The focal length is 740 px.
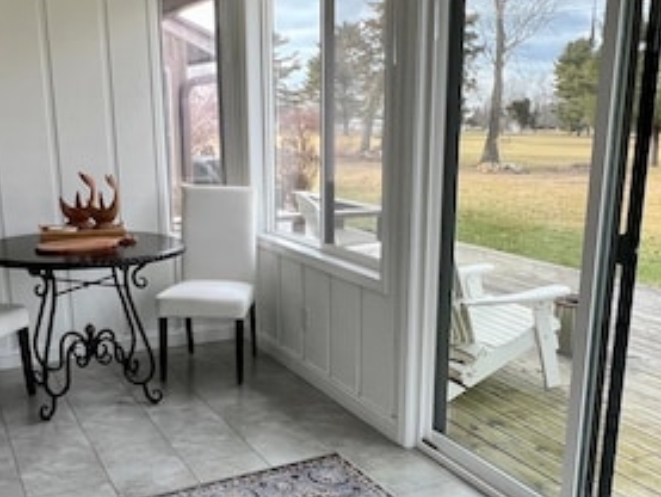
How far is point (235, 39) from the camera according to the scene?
14.7ft

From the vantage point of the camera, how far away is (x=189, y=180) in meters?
4.62

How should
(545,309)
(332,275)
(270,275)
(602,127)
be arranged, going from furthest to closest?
1. (270,275)
2. (332,275)
3. (545,309)
4. (602,127)

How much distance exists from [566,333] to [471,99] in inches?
37.3

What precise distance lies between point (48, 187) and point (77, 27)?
87 centimetres

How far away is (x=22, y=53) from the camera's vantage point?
4038 mm

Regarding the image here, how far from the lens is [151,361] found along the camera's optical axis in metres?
4.04

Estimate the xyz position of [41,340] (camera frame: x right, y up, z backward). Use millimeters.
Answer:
(-1641, -537, -4260)

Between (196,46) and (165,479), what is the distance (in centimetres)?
267

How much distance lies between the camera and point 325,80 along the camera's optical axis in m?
3.78

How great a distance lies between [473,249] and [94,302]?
2430 mm

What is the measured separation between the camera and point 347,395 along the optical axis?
3578mm

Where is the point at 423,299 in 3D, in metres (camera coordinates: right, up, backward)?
(0.39, -0.22, -3.02)

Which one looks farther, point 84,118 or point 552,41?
point 84,118

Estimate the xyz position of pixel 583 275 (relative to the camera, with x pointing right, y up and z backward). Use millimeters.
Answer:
(775, -88, -2217)

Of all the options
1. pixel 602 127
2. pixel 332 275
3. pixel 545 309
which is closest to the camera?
pixel 602 127

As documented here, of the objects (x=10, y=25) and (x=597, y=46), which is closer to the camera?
(x=597, y=46)

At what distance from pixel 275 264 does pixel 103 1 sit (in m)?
1.70

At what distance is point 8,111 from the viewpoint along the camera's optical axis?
4.04 m

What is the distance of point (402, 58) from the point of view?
2946 millimetres

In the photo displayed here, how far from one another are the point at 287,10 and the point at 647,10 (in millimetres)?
2432

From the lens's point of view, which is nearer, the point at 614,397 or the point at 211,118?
the point at 614,397

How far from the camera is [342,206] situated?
3.78 meters
